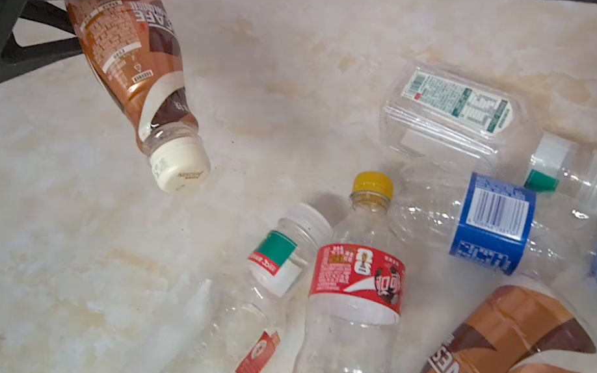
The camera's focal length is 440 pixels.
How far is the spot at [263, 207] from me, looking through this camera?
about 37.8 cm
Tell me the distance from the viewpoint to the spot at [101, 346].
about 35.2 cm
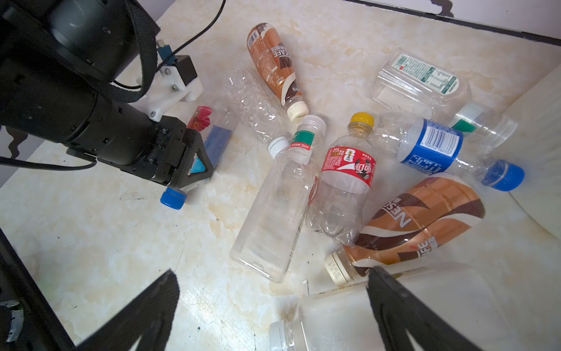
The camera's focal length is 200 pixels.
How far is the spot at [142, 34] from me, looking through this camera?
about 13.9 cm
Tell me the distance from the viewpoint to the spot at [484, 101].
about 28.5 cm
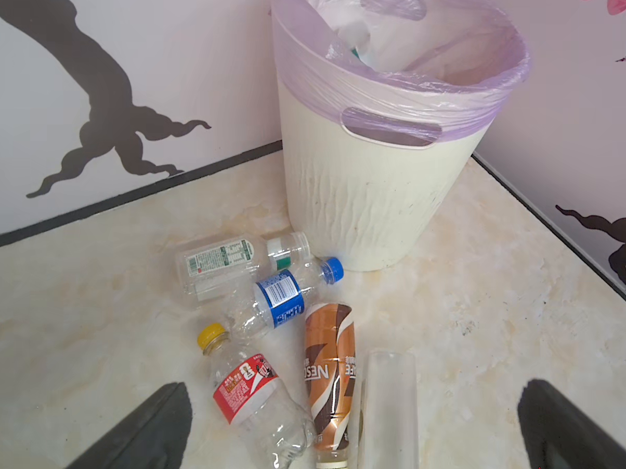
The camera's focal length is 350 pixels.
How far is the spot at [143, 236] from me, looking through this camera?
about 52.3 cm
Tell me the distance from the viewpoint to the spot at [384, 23].
about 44.7 cm
